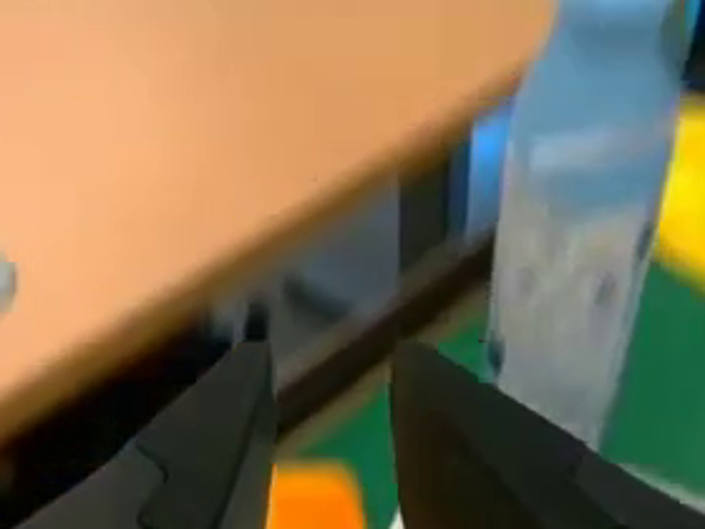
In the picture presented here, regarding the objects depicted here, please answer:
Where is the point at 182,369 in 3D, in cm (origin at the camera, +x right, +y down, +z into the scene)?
(-20.9, 12.7, 97.8)

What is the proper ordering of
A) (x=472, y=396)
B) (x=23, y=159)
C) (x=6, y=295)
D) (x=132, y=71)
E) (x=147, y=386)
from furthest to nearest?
(x=147, y=386)
(x=132, y=71)
(x=23, y=159)
(x=6, y=295)
(x=472, y=396)

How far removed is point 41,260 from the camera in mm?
496

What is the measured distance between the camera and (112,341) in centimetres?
44.7

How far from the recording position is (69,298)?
0.468m

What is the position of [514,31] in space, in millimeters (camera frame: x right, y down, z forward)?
(139, -204, 731)

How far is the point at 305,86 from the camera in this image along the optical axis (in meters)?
0.667

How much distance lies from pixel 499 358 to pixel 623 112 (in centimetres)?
13.5

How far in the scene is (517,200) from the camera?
1.051ft

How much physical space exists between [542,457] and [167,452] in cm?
3.3

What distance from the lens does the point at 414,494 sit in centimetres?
10.1

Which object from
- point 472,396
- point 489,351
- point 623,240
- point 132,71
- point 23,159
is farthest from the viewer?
point 132,71

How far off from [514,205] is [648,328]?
185mm

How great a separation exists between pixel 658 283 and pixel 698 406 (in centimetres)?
9.4

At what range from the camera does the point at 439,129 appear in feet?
1.993

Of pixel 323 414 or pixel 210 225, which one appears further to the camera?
pixel 210 225

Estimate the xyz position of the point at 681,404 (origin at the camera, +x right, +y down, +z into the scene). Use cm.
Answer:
(16.0, 6.9, 42.8)

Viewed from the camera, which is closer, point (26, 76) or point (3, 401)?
point (3, 401)

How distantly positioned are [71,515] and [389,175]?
532mm

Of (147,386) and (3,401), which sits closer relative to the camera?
(3,401)

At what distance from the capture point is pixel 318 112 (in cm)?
63.1

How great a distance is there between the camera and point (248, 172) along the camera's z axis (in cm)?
56.6

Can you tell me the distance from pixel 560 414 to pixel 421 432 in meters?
0.291
